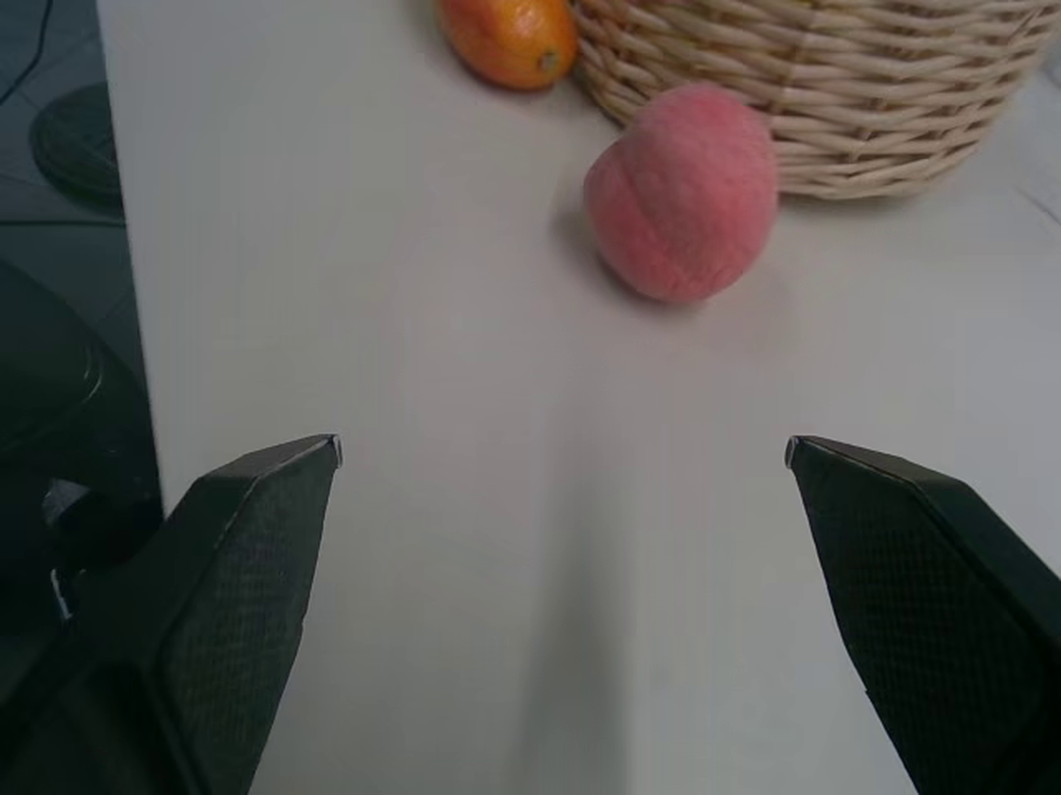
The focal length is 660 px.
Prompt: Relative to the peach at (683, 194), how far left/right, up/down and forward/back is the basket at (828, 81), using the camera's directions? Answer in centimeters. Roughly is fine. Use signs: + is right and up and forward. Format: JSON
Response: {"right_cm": 6, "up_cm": 5, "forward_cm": 3}

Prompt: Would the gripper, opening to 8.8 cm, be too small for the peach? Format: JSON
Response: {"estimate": false}

